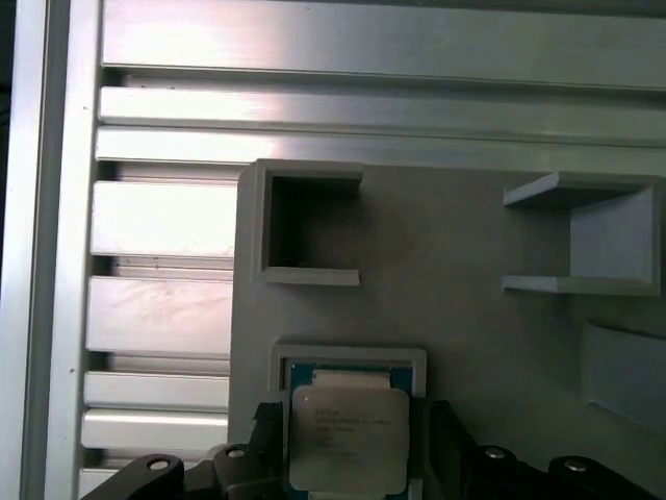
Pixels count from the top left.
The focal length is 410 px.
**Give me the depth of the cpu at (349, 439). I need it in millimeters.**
It's about 148 millimeters away.

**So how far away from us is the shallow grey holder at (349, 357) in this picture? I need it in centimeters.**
Somewhere near 15.3 centimeters.

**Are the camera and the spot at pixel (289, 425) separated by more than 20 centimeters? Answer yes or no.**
no

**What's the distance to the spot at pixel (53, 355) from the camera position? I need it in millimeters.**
Approximately 171 millimeters.

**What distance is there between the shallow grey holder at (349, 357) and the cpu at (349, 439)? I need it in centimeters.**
About 2.9 centimeters apart.

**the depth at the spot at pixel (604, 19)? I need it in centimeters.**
About 17.6 centimeters from the camera.

